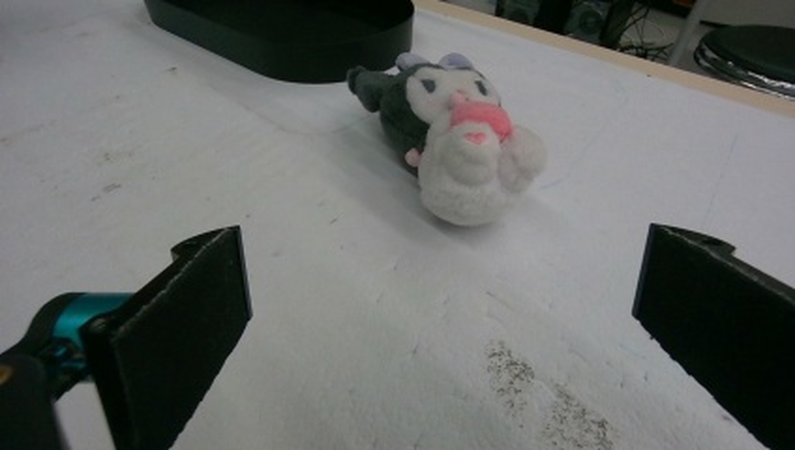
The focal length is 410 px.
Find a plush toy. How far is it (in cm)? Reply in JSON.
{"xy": [475, 156], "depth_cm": 16.2}
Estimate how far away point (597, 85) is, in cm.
31.2
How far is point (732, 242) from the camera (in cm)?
19.9
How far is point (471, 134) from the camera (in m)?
0.166
